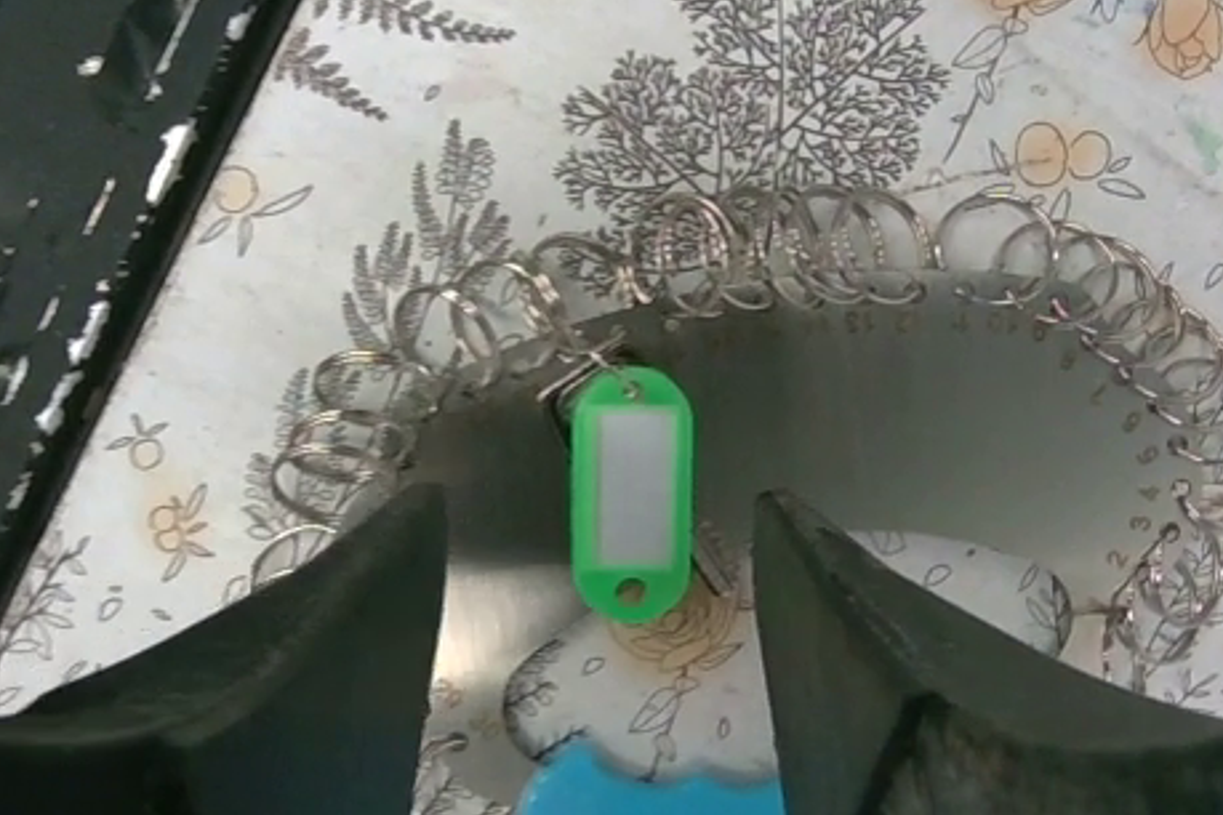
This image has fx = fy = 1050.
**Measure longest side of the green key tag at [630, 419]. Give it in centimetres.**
4.8 centimeters.

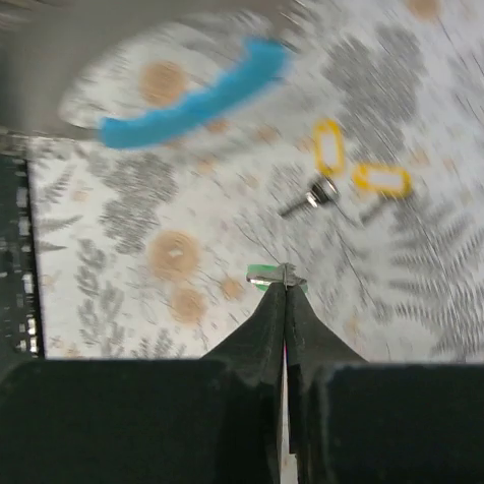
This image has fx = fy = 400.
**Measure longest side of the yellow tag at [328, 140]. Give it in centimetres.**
4.7 centimeters.

